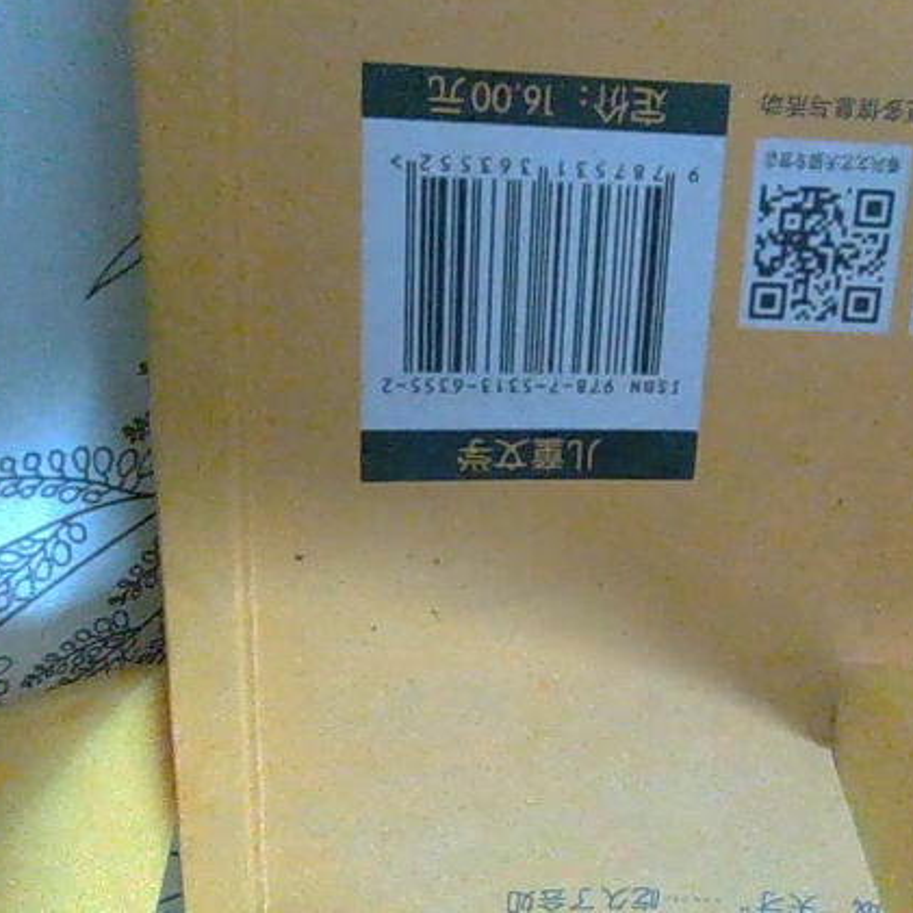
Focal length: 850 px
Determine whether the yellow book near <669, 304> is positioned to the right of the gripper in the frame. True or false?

true

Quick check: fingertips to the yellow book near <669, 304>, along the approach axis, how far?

About 0.7 centimetres along the axis.

